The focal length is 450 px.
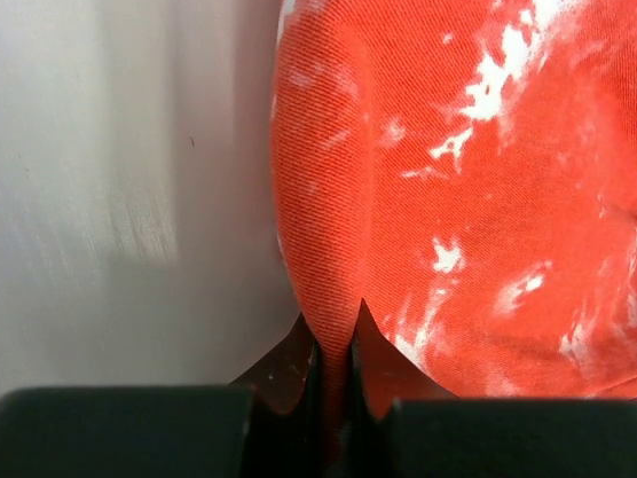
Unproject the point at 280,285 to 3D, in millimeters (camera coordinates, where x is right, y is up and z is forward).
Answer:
(-12, -15, 144)

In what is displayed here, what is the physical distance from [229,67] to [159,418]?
11.1cm

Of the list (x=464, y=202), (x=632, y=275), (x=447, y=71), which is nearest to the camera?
(x=447, y=71)

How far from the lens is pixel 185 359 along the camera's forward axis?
125 millimetres

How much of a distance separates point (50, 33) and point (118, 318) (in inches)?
2.57

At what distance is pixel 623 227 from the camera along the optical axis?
0.794 feet

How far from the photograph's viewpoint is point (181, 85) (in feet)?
0.385

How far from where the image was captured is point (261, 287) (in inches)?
5.49

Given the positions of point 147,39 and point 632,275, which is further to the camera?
point 632,275

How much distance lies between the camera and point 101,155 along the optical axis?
10.7 cm

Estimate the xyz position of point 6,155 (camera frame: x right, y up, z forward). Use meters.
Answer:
(-0.064, 0.017, 0.095)

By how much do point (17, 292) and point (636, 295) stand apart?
0.299m

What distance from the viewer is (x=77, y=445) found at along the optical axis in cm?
3.2

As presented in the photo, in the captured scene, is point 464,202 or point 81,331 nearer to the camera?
point 81,331

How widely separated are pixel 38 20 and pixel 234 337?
9.0 cm

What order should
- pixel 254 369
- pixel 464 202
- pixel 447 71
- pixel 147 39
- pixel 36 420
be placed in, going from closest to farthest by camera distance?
pixel 36 420 < pixel 254 369 < pixel 147 39 < pixel 447 71 < pixel 464 202

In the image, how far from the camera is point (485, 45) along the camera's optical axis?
0.150 meters

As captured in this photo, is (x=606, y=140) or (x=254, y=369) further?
(x=606, y=140)

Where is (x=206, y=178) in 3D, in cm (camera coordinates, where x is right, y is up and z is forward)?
(-3.0, 1.6, 12.4)

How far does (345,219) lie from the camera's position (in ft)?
0.361

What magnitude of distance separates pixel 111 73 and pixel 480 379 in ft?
0.546

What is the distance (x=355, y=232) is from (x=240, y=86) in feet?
0.177

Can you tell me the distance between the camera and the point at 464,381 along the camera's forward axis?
0.574 ft
